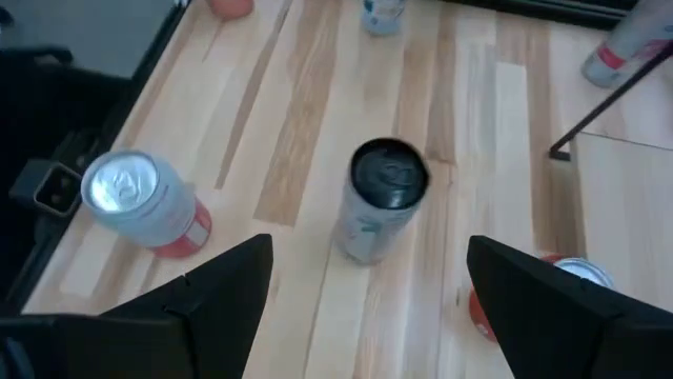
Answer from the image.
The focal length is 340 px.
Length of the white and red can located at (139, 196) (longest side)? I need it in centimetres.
About 12.4 centimetres, I think.
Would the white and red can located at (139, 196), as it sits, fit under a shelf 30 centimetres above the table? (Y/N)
Y.
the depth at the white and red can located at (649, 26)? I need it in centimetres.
40.3 centimetres.
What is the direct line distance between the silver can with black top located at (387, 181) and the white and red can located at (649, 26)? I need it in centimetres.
Approximately 42.5 centimetres.
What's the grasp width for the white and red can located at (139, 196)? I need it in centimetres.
That'd be about 6.4 centimetres.
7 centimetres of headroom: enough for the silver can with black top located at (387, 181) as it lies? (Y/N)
N.
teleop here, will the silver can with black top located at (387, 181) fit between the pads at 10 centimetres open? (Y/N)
Y.
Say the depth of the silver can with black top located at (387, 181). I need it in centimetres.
The camera is 22.5 centimetres from the silver can with black top located at (387, 181).
